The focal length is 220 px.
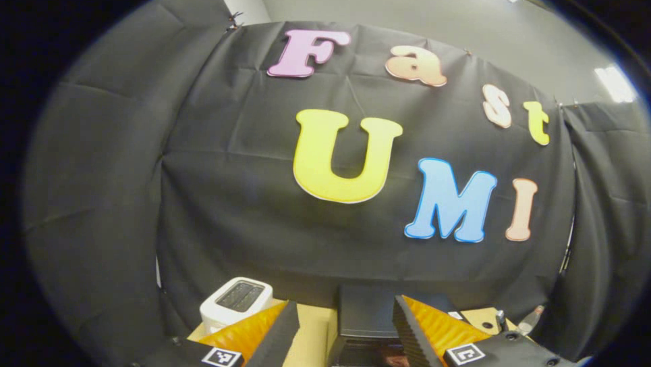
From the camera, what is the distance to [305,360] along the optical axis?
1.258 feet

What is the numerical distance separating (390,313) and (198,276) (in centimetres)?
75.0

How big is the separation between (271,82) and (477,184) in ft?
2.898

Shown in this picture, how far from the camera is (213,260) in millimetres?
702

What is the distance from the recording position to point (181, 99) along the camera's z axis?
67.1 cm

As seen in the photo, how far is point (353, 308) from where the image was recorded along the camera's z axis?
1.392ft

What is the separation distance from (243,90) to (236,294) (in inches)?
30.47

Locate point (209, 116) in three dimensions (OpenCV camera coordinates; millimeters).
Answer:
(-440, -298, 701)

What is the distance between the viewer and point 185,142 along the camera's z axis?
69.1 cm

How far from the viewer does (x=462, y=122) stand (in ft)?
2.224

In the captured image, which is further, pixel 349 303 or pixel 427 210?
pixel 427 210

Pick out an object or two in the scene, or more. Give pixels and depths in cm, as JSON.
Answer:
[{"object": "white toaster", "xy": [236, 299], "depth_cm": 43.1}, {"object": "oven", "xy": [366, 320], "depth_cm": 37.6}]

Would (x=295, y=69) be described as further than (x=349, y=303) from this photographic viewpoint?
Yes

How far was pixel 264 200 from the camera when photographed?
689mm

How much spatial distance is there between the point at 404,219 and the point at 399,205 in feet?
0.200

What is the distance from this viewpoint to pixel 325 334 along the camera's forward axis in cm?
51.4

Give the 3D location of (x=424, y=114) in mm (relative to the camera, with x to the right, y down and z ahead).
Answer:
(352, -295, 692)
